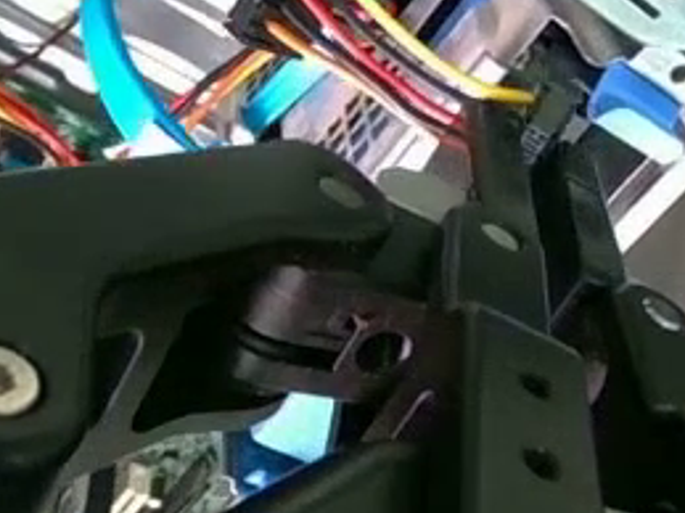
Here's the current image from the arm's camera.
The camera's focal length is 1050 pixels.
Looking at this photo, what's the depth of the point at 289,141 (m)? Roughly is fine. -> Approximately 0.12 m
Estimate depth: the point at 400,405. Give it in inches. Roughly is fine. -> Approximately 4 in
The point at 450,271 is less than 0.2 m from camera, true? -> Yes
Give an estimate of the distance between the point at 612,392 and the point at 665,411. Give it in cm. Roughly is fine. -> Approximately 1 cm
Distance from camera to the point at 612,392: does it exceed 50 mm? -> Yes
